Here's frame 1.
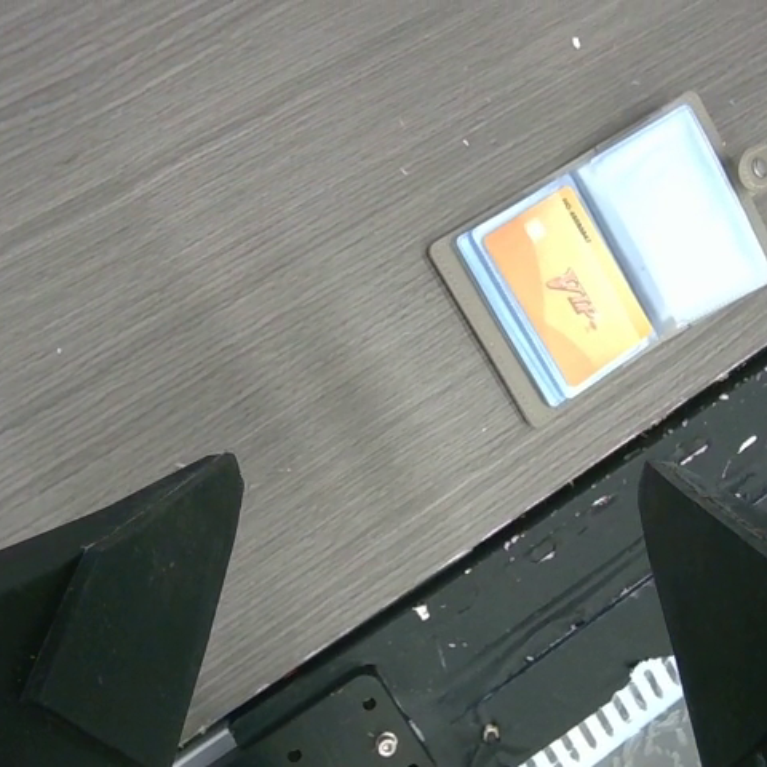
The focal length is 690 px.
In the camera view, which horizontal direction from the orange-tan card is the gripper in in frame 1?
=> Left.
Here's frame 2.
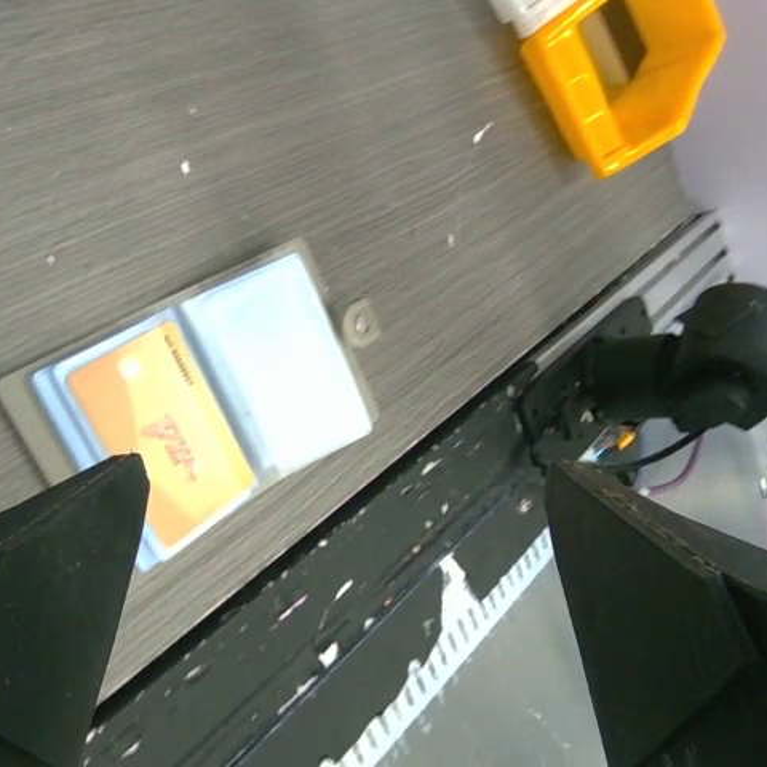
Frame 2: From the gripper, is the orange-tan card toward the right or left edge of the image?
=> Left.
